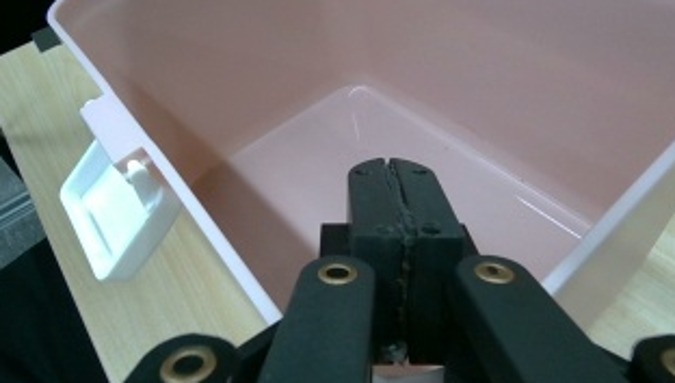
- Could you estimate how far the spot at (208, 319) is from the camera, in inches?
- 9.0 inches
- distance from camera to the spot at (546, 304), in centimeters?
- 6.4 centimeters
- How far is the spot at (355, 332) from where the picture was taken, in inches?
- 2.4 inches
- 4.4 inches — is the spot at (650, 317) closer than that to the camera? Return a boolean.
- false
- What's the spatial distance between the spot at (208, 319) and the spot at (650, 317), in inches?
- 7.7 inches
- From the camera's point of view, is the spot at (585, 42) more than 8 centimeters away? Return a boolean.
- true
